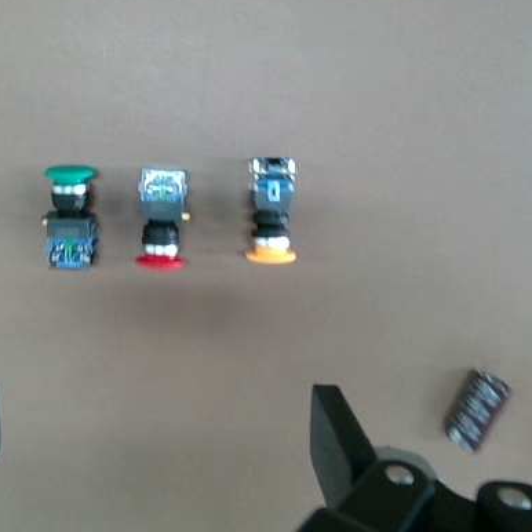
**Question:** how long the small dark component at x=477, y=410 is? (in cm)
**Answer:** About 6.6 cm.

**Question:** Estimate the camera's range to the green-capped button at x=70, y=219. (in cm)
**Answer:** About 40.7 cm.

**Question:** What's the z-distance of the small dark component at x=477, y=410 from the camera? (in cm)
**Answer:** About 43.8 cm.

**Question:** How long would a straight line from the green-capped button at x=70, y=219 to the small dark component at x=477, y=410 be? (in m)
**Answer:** About 0.366 m.

